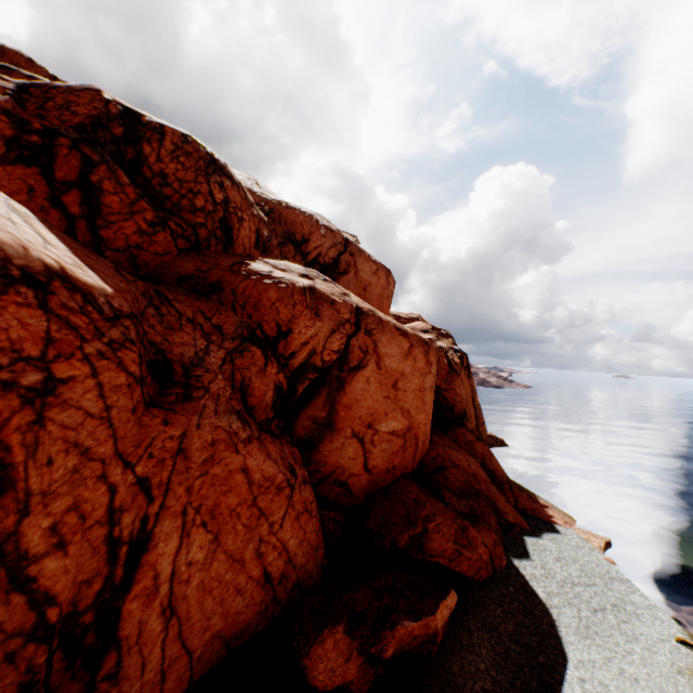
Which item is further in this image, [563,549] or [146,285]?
[563,549]

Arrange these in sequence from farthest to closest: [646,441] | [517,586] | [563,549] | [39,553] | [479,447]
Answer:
[646,441] → [479,447] → [563,549] → [517,586] → [39,553]

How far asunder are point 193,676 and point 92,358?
9041 millimetres

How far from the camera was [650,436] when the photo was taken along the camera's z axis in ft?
200

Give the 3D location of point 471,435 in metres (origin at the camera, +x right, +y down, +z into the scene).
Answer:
(10.45, 7.46, 28.95)

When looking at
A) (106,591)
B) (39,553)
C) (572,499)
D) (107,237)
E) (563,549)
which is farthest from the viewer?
(572,499)

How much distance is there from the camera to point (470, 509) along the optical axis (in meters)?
18.9

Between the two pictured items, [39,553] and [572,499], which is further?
[572,499]

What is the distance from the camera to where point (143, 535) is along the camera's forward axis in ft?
28.9

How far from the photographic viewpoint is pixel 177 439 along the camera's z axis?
32.9ft

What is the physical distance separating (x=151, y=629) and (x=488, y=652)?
11.4m

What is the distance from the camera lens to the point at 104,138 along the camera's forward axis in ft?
46.9

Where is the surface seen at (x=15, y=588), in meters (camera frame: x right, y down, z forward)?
(-5.94, 4.35, 6.23)

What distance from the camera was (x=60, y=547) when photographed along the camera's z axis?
692cm

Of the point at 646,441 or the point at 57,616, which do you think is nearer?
the point at 57,616

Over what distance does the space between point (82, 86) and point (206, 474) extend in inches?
692

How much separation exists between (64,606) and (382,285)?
3325cm

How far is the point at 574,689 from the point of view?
38.8 feet

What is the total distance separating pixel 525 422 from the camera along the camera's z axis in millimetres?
68312

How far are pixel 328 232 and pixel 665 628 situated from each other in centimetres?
3249

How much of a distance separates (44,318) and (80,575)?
18.2ft

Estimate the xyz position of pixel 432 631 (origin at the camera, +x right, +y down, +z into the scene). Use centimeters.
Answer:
(268, 888, 1078)

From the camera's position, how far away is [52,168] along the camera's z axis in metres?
12.7
